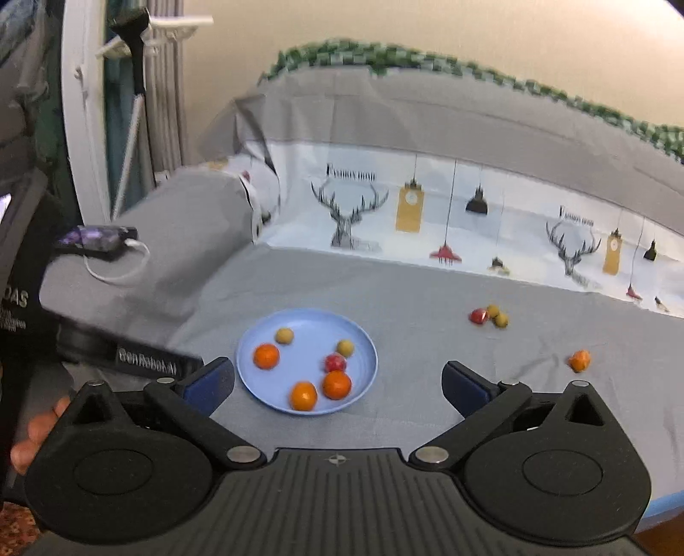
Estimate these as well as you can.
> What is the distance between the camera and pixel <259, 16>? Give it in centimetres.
About 72.8 centimetres.
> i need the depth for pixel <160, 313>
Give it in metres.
About 0.427 metres.
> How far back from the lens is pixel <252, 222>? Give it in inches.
About 27.5 inches.
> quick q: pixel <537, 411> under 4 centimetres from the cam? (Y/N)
N.
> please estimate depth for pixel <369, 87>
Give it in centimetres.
About 67.7 centimetres.
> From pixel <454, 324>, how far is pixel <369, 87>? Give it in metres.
About 0.587 metres.
